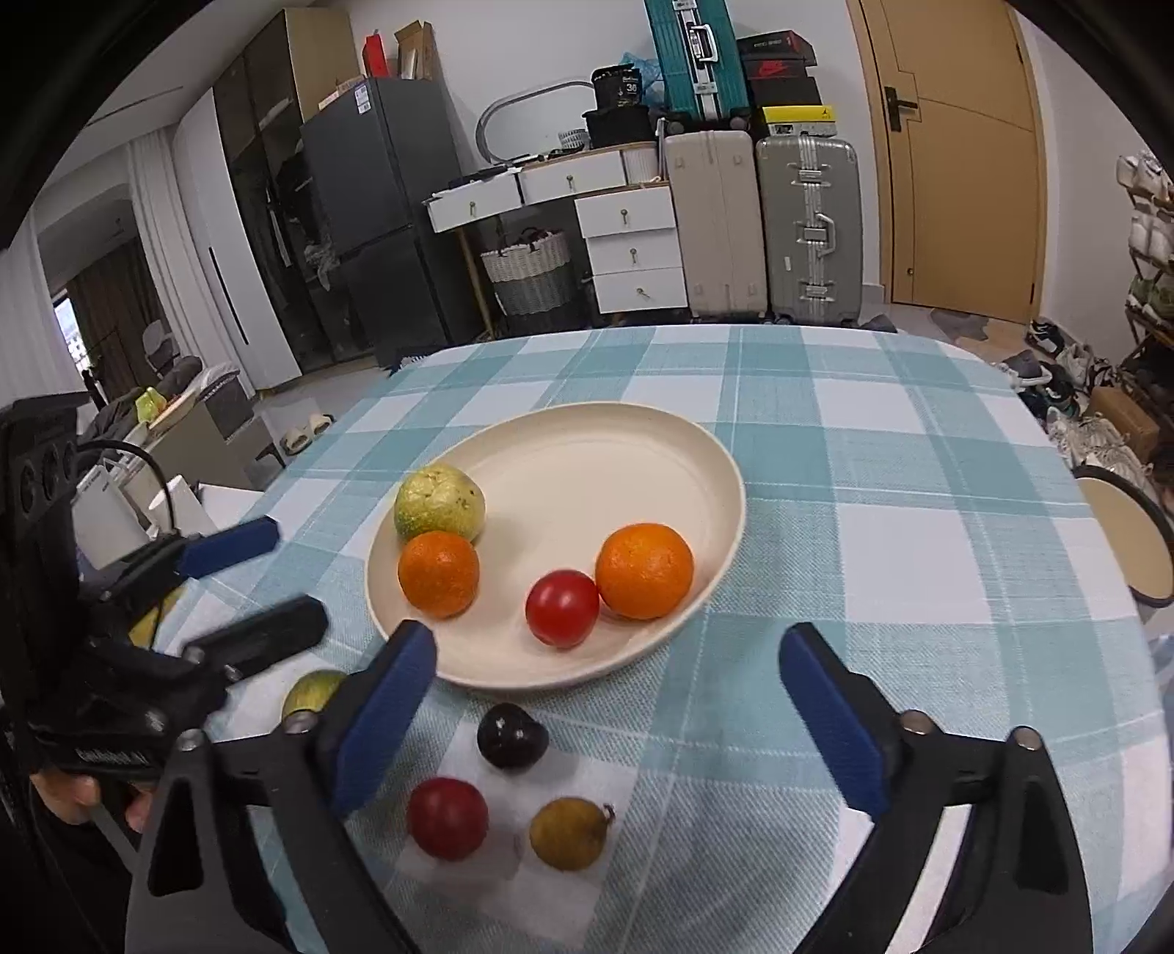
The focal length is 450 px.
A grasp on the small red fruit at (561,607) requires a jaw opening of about 2.8 centimetres.
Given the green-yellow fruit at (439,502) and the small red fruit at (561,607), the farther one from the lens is the green-yellow fruit.
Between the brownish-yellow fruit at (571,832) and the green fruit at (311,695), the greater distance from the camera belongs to the green fruit.
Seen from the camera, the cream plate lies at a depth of 27.6 centimetres.
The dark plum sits 13.7 centimetres from the camera.
